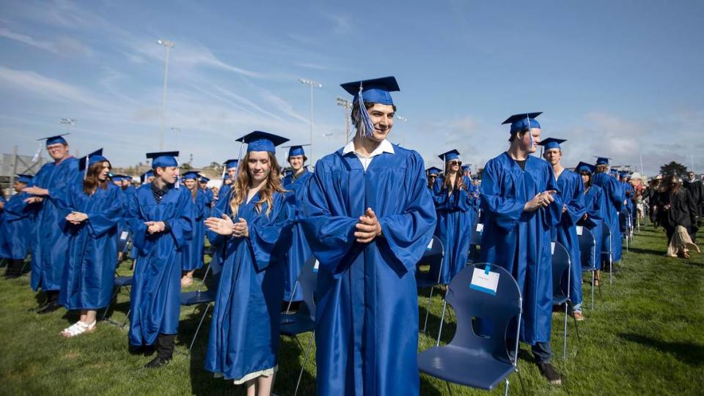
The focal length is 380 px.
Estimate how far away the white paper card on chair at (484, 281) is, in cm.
312.9
